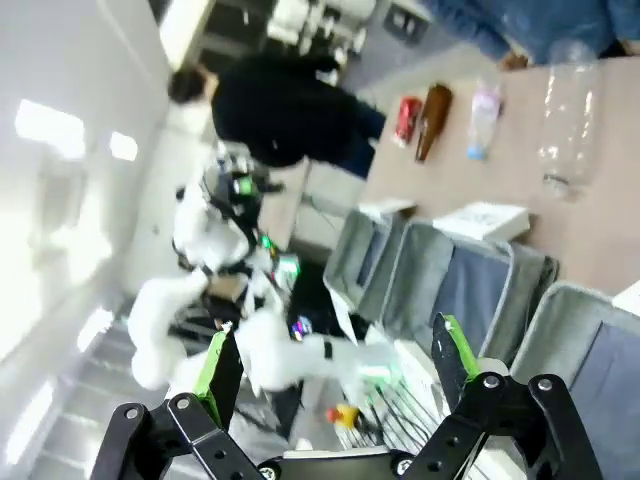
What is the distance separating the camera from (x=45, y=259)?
7.551ft

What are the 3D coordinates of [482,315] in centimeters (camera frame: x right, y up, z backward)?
(23.4, -10.2, -49.9)

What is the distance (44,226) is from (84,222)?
0.910 metres

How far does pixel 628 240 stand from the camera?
31.4 centimetres

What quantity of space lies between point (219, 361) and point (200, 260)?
0.886m

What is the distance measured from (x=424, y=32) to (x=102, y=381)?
4853mm

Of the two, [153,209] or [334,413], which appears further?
[153,209]

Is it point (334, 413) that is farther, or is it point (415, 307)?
point (334, 413)

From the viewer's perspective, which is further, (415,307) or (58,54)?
(58,54)

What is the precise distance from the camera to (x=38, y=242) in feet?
7.004

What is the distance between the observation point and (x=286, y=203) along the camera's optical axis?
2.054m

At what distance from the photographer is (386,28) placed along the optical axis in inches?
106.03

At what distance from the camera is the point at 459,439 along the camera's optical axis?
73 mm

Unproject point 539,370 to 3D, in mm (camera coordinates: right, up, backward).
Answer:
(249, -143, -353)

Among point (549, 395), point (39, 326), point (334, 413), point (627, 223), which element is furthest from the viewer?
point (39, 326)

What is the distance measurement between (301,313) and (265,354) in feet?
3.719

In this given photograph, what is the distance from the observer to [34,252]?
2082 mm

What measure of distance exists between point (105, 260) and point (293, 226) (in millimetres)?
3364

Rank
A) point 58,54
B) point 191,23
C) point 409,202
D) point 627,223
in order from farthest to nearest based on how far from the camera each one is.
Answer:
point 191,23
point 58,54
point 409,202
point 627,223

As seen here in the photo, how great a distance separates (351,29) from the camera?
4.336 m

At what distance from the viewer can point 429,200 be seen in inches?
28.89

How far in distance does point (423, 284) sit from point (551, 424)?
0.587 m

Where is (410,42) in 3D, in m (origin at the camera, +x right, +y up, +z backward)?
(0.740, 1.766, -2.738)
